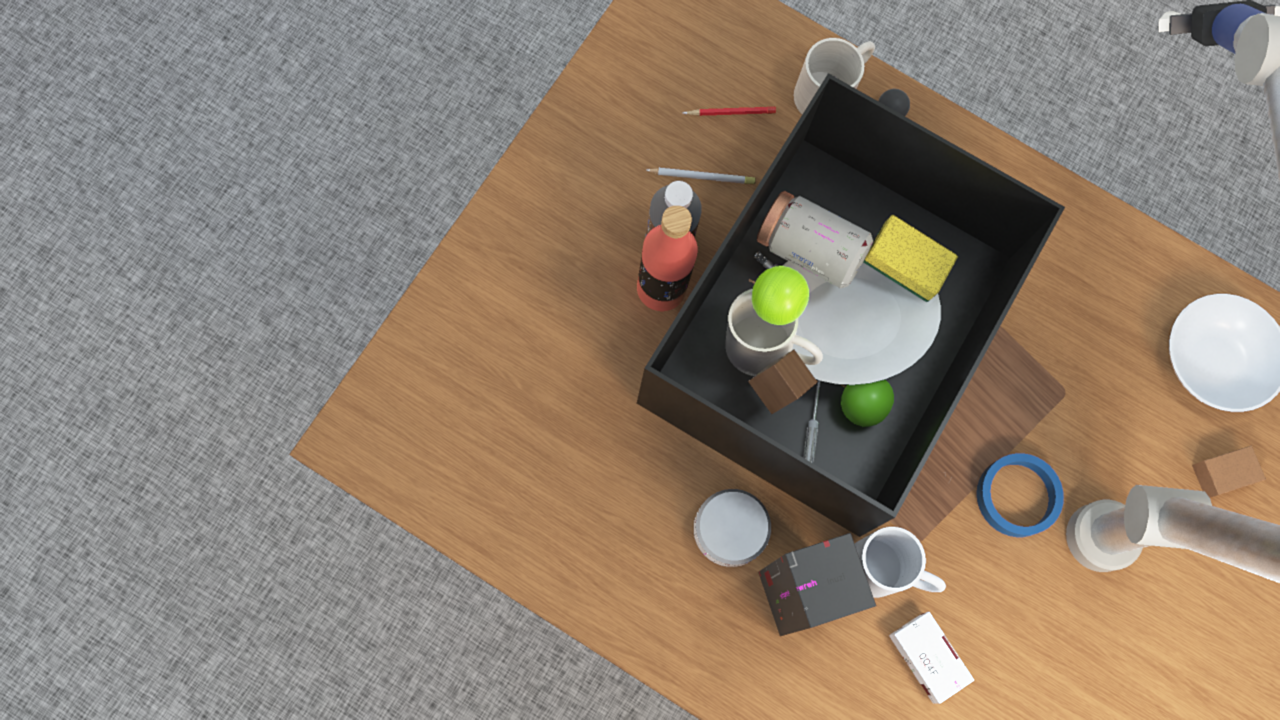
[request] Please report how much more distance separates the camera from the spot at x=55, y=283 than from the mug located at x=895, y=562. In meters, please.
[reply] 0.93 m
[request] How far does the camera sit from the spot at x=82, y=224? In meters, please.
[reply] 2.44 m
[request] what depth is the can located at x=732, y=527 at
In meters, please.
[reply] 1.45 m
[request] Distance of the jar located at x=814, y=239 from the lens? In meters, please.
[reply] 1.45 m
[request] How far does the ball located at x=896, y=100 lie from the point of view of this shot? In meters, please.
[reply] 1.59 m
